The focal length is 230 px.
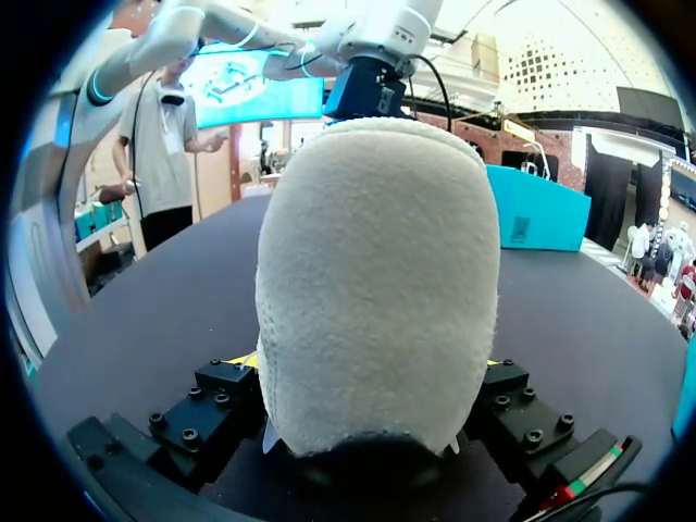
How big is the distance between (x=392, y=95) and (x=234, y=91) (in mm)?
1459

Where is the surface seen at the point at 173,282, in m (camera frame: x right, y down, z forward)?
(-0.231, 0.018, 0.208)

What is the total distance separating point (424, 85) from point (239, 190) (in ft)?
16.860

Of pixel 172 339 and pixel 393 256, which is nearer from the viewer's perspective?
pixel 393 256

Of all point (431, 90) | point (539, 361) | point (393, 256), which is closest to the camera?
point (393, 256)

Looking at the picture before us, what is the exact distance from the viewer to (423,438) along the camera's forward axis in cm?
4.6

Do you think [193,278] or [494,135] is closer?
[193,278]

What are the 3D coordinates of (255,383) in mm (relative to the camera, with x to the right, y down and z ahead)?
(-41, 44, 72)

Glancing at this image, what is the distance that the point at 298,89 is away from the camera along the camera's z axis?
42.80 inches

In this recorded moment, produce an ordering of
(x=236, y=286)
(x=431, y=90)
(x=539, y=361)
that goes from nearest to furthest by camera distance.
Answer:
(x=539, y=361), (x=236, y=286), (x=431, y=90)

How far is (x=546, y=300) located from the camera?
200 mm

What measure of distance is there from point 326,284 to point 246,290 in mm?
193

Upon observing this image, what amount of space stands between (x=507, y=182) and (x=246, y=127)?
4907 mm

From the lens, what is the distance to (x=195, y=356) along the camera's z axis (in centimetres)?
12.3

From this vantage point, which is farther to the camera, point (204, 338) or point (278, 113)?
point (278, 113)

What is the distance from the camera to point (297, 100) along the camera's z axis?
44.05 inches

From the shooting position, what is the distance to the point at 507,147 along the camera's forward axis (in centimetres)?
451.7

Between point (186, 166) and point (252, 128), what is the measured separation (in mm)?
3834

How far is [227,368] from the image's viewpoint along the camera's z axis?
69 millimetres

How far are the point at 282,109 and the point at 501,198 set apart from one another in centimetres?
137.9

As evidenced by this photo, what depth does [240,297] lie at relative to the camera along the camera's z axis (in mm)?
195

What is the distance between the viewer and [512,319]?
176 millimetres

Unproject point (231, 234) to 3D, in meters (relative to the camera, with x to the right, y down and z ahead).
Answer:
(-0.242, -0.061, 0.368)
